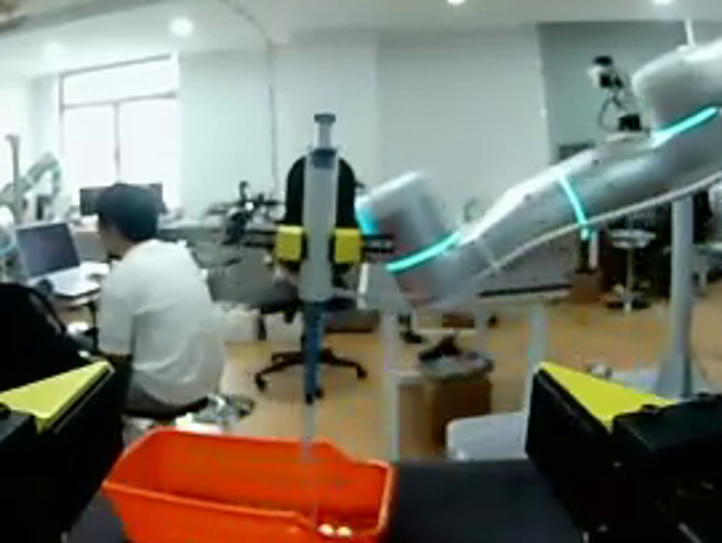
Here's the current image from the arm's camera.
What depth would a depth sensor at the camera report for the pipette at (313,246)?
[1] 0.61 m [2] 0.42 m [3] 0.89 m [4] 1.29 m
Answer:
[2] 0.42 m
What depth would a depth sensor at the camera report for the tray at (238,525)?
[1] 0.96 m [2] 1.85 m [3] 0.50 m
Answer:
[3] 0.50 m
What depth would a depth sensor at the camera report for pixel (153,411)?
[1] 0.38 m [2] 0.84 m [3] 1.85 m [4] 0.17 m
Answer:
[3] 1.85 m
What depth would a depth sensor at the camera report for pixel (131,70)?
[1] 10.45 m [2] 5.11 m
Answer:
[2] 5.11 m
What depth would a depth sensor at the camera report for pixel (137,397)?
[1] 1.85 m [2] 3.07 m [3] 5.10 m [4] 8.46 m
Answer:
[1] 1.85 m
